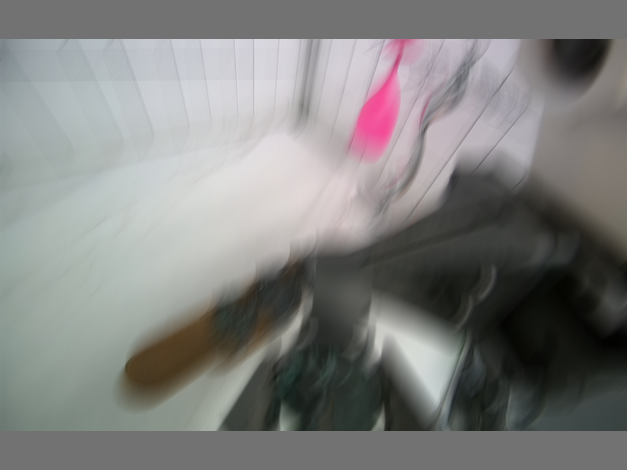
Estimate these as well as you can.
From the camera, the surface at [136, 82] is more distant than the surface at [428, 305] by 0.315 metres.
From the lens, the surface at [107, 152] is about 0.441 metres away.
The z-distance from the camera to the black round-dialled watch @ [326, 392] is 0.076 metres.
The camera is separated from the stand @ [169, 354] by 0.204 metres.
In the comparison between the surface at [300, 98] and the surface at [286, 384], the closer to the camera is the surface at [286, 384].
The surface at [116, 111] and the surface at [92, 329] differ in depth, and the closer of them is the surface at [92, 329].
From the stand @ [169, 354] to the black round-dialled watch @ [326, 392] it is 0.199 metres.
